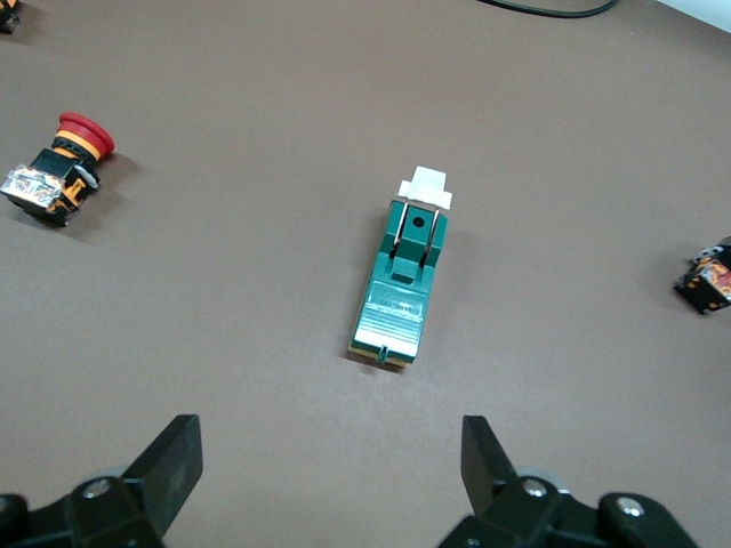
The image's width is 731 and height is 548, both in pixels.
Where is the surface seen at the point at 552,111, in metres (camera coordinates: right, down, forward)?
(0.185, -0.169, 0.443)

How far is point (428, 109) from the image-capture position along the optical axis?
41.9cm

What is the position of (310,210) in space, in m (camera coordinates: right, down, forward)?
(-0.047, -0.055, 0.357)

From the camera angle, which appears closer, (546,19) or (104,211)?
(104,211)

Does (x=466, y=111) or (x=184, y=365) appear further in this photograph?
(x=466, y=111)

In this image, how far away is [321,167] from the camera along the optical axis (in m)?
0.375

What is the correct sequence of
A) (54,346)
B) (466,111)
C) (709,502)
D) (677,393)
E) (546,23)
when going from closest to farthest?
(54,346) < (709,502) < (677,393) < (466,111) < (546,23)

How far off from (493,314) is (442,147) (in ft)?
0.529

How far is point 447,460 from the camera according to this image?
0.297 metres

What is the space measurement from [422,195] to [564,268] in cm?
14.8

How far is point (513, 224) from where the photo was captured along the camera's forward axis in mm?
382

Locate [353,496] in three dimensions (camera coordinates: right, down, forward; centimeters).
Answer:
(-1.0, 13.8, 28.1)

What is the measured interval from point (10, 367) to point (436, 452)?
0.282 m

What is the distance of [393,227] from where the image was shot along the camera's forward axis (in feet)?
1.011

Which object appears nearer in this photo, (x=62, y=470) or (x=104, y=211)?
(x=62, y=470)

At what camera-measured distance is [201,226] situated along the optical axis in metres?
0.337

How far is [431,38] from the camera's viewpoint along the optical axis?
1.502 feet

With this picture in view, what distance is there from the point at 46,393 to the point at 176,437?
0.209 meters

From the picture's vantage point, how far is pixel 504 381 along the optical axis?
12.79 inches

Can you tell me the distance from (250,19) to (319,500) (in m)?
0.430

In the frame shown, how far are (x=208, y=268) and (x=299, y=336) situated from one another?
8.5 centimetres

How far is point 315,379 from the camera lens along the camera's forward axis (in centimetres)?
30.6

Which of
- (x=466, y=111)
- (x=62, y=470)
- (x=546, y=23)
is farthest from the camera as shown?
(x=546, y=23)
